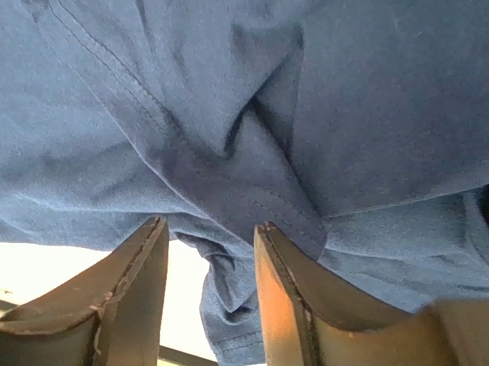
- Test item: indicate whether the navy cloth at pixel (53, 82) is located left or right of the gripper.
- left
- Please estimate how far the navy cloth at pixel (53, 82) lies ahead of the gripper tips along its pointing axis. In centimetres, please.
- 9.0 centimetres
